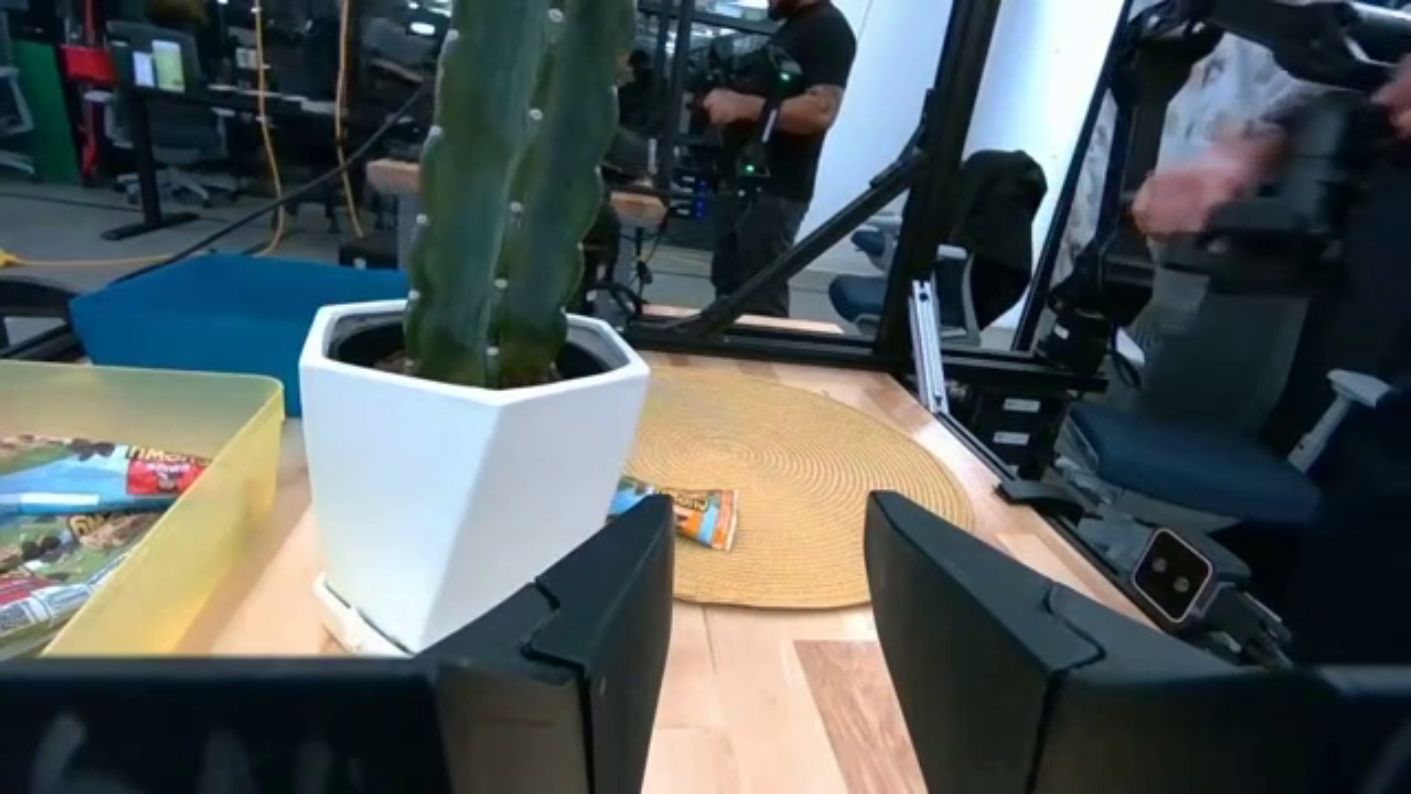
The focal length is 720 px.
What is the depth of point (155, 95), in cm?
346.4
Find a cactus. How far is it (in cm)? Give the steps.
Pixel: (525, 89)
Endpoints: (422, 170), (597, 202)
Size in the image = √((597 - 422)² + (202 - 170)²) = 178 px
Physical size ≈ 6.4 cm
Distance from the camera = focal length × physical size / size in the image = 720 × 6.4 / 178 = 25.9 cm
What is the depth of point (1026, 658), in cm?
6.2
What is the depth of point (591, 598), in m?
0.071
